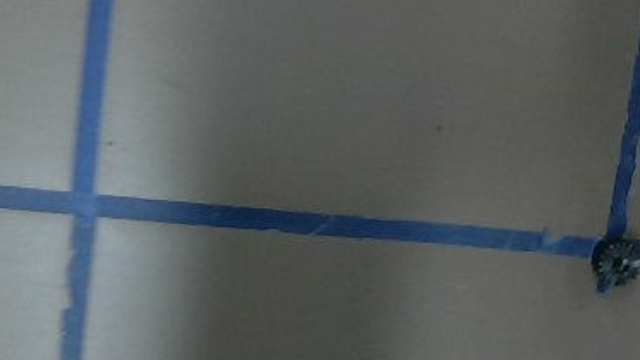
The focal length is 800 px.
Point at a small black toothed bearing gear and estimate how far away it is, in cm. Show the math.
Location: (618, 255)
Edge pixels: (616, 238), (616, 286)
Size in pixels = 286 − 238 = 48 px
True size ≈ 2.4 cm
Distance from the camera = focal length × true size ÷ size in pixels = 800 × 2.4 ÷ 48 = 40.0 cm
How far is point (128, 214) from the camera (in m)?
0.353
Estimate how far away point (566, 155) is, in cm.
37.6
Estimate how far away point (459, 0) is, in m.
0.360
